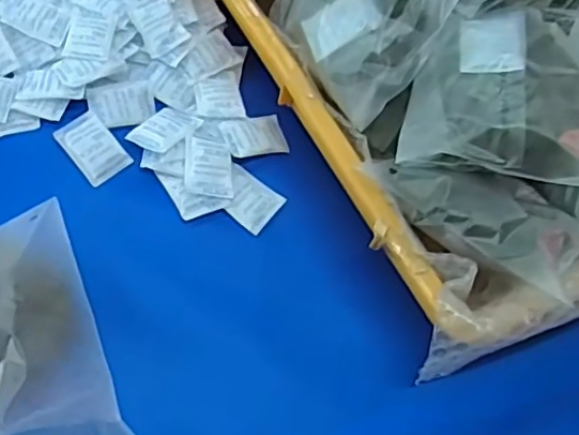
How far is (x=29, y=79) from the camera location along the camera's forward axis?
40.5 centimetres

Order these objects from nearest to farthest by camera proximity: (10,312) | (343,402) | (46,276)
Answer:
(10,312)
(46,276)
(343,402)

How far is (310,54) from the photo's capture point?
1.292ft

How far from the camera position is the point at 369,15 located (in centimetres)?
37.8

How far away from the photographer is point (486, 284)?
375 mm

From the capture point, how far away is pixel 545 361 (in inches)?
15.39

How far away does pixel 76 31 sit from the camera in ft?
1.373

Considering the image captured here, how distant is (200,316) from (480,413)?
0.557ft

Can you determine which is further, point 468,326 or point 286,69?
point 286,69

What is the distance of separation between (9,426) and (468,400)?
0.255 m

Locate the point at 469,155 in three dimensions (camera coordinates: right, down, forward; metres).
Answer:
(0.098, -0.034, 0.363)

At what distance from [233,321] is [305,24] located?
0.195m

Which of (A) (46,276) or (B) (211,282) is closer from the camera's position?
(A) (46,276)

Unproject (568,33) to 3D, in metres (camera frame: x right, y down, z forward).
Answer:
(0.160, -0.107, 0.393)

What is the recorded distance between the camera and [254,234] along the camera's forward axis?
39.5cm

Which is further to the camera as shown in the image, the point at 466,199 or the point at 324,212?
the point at 324,212

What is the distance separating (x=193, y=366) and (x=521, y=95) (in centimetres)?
24.0

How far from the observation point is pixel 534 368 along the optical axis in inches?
15.26

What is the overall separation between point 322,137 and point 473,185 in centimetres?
9.1

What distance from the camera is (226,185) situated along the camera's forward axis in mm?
400

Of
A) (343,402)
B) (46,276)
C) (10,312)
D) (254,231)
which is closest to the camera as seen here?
(10,312)

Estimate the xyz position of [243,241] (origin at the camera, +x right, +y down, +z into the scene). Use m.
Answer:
(-0.031, 0.016, 0.392)

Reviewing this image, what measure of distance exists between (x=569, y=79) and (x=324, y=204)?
0.153m
